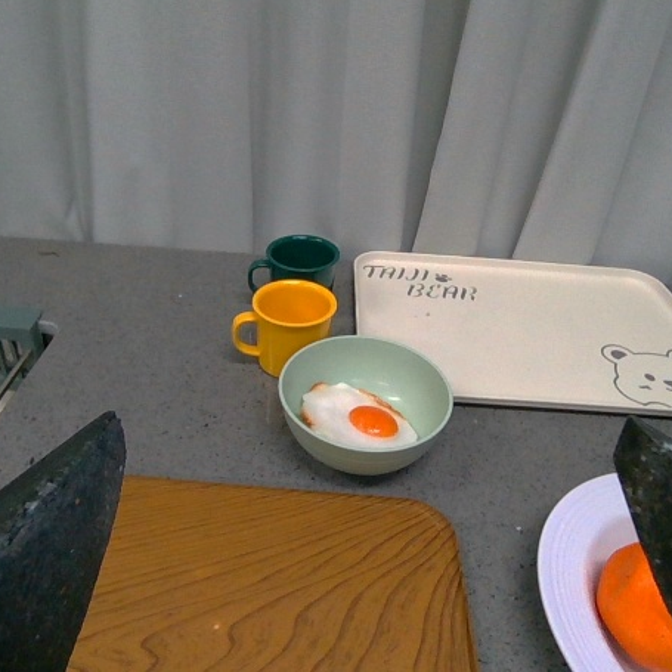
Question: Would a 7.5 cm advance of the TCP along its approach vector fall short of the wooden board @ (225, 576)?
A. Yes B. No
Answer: A. Yes

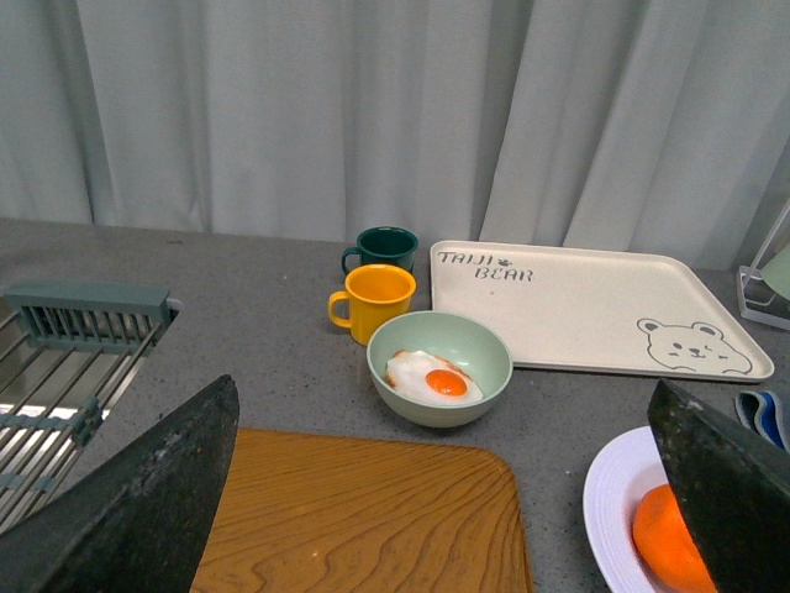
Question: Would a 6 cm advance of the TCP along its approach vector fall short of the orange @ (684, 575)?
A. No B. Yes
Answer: B. Yes

